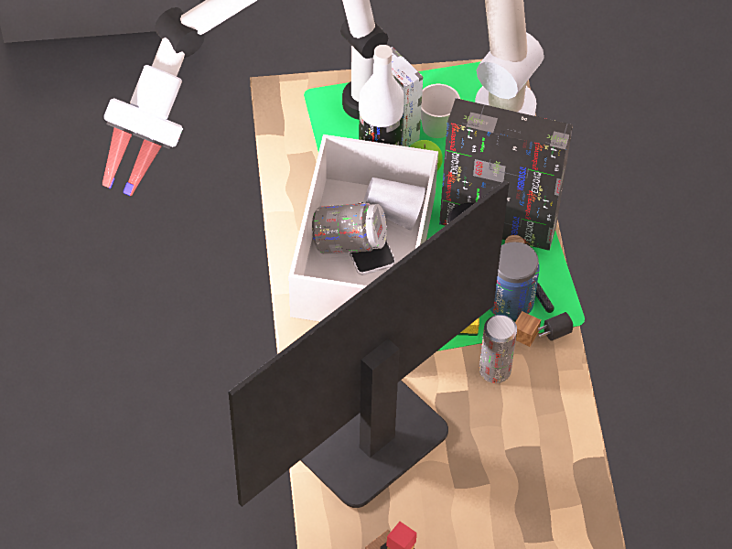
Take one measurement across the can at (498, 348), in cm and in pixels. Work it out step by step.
Actual size: about 5.1 cm
Endpoints: (481, 347), (513, 350)
Size in the image = sqrt((513 - 481)^2 + (350 - 347)^2) = 32 px
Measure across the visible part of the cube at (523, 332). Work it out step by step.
Actual size: about 4.7 cm
Endpoints: (519, 342), (532, 316)
Size in the image = sqrt((532 - 519)^2 + (342 - 316)^2) = 29 px
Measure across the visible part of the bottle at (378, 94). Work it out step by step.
Actual size: about 7.4 cm
Endpoints: (359, 94), (403, 96)
Size in the image = sqrt((403 - 359)^2 + (96 - 94)^2) = 44 px
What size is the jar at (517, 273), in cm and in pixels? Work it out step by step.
Actual size: about 13.1 cm
Endpoints: (510, 317), (523, 243)
Size in the image = sqrt((523 - 510)^2 + (317 - 243)^2) = 75 px
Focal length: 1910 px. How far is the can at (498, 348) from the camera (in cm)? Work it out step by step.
Depth = focal length * actual size / size in the image = 1910 * 5.1 / 32 = 304.4 cm
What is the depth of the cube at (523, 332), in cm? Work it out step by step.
Depth = focal length * actual size / size in the image = 1910 * 4.7 / 29 = 309.6 cm
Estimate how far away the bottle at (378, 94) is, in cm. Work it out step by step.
Depth = focal length * actual size / size in the image = 1910 * 7.4 / 44 = 321.2 cm
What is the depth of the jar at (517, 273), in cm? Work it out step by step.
Depth = focal length * actual size / size in the image = 1910 * 13.1 / 75 = 333.6 cm
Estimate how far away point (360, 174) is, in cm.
334.8
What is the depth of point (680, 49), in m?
4.671
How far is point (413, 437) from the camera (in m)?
3.080
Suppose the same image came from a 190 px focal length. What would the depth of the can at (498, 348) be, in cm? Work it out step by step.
Depth = focal length * actual size / size in the image = 190 * 5.1 / 32 = 30.3 cm
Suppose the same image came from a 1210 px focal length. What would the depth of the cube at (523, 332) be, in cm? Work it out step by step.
Depth = focal length * actual size / size in the image = 1210 * 4.7 / 29 = 196.1 cm
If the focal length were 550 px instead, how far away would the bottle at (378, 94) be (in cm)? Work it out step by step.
Depth = focal length * actual size / size in the image = 550 * 7.4 / 44 = 92.5 cm
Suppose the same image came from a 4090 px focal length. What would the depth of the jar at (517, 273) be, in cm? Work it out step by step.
Depth = focal length * actual size / size in the image = 4090 * 13.1 / 75 = 714.4 cm
